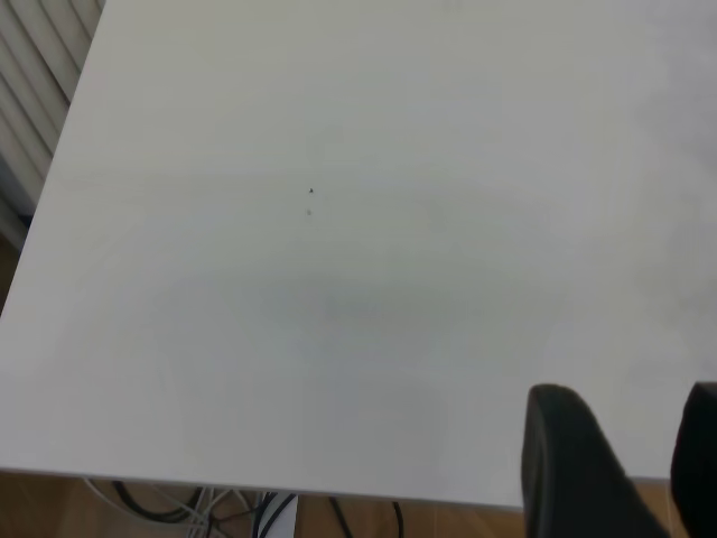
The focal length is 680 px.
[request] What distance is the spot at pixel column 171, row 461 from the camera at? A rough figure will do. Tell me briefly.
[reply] 0.45 metres from the camera.
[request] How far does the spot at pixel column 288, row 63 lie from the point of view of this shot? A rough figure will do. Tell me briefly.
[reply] Roughly 0.61 metres.
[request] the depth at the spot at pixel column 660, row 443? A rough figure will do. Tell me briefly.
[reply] Looks like 0.45 metres.
